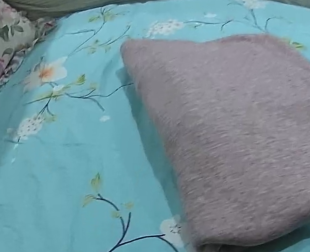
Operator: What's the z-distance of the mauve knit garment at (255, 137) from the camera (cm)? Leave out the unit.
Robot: 19.5
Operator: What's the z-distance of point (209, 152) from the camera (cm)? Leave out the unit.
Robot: 18.6
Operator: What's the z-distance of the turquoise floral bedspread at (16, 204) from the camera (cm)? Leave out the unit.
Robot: 22.4
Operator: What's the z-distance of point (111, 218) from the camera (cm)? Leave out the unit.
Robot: 20.1
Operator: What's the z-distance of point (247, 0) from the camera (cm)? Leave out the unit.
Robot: 56.0
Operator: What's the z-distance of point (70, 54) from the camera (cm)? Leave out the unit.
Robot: 47.1
